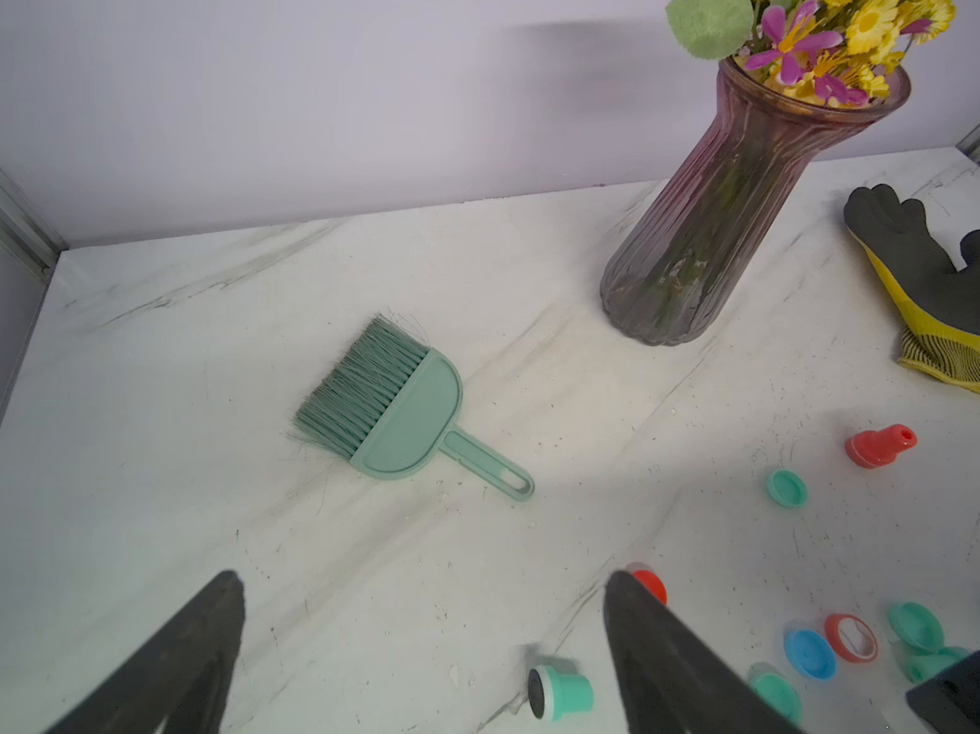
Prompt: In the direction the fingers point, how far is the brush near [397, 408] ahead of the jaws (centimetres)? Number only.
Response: 23.9

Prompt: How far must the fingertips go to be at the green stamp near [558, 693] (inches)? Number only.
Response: 8.7

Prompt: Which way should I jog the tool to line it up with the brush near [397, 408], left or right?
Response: left

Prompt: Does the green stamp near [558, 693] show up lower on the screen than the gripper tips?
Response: yes

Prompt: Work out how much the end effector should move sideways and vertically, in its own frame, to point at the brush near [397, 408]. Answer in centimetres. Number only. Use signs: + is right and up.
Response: [-2.7, -11.2]

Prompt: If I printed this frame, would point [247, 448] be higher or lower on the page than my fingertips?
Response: higher

